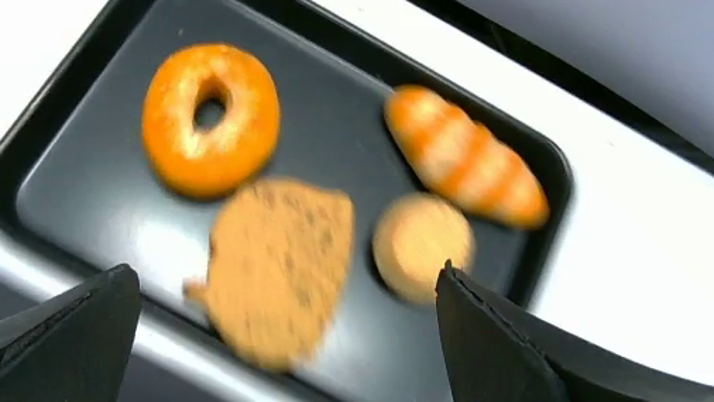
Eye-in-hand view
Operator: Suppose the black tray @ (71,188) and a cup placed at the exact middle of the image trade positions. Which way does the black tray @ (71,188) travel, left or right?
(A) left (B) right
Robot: B
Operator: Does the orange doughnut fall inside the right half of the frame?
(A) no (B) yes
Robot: A
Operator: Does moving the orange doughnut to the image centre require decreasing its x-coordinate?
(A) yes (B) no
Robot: B
